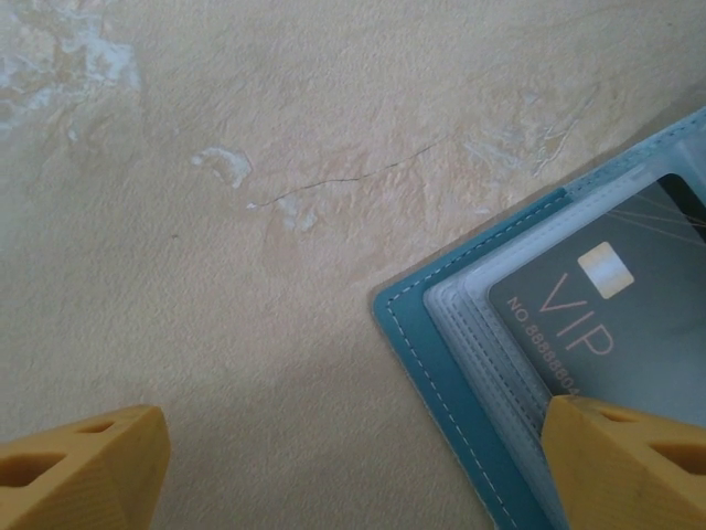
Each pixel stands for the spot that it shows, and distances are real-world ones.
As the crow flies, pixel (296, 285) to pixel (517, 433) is 6.2 cm.
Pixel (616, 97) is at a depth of 11.6 cm.
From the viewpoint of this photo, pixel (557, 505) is 9.6 cm away.
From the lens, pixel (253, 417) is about 10.4 cm away.
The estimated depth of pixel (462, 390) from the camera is 10.0 cm.
